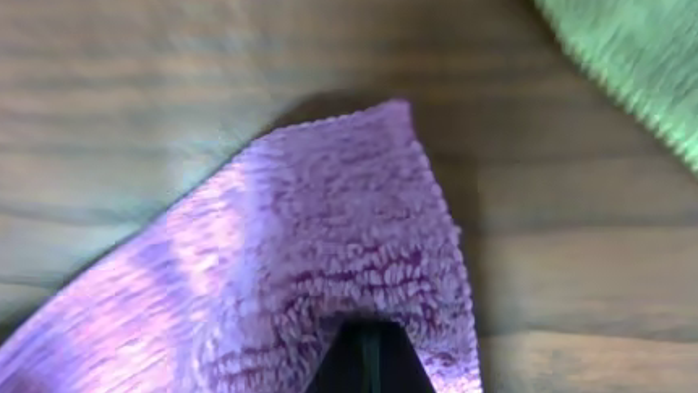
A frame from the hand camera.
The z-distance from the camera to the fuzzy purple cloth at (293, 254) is 115mm.
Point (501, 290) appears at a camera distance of 125mm.
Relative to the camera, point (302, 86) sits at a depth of 115mm.
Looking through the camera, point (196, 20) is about 113mm away.
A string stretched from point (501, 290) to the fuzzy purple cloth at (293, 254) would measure 50mm.
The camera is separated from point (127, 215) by 127mm.
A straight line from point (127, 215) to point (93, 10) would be 47mm long.
